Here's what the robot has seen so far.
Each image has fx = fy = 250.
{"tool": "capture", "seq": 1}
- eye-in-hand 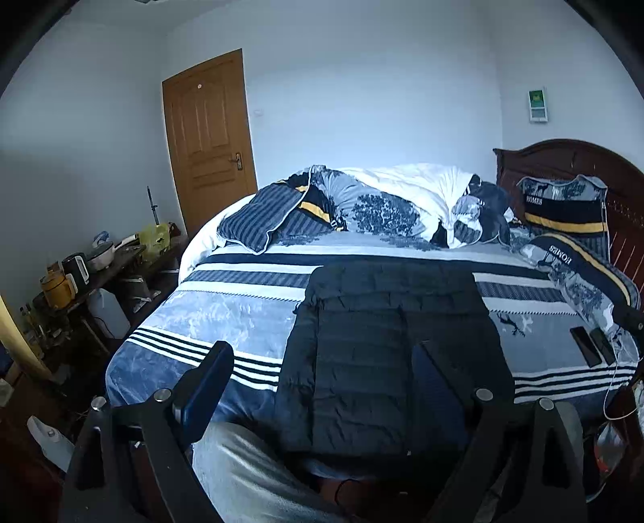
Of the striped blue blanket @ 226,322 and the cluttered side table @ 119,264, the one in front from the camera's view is the striped blue blanket.
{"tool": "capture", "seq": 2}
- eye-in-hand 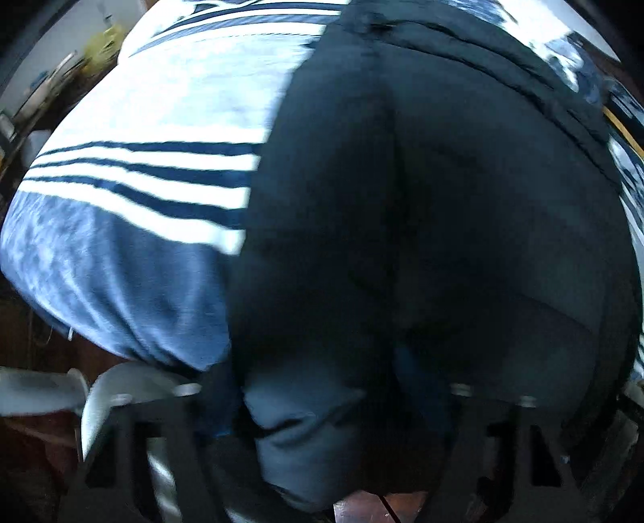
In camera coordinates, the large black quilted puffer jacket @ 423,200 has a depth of 0.12 m.
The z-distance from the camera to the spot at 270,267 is 0.10 m.
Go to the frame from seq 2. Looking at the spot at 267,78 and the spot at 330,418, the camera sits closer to the spot at 330,418.
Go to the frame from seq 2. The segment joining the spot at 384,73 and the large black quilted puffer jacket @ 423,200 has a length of 0.12 m.
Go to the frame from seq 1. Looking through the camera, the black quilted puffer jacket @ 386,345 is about 0.51 m away.
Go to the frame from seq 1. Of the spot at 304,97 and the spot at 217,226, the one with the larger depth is the spot at 304,97.
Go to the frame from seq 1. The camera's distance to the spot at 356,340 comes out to 0.54 m.
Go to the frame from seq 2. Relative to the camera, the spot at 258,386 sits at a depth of 0.09 m.
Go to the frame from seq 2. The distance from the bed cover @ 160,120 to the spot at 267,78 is 0.11 m.
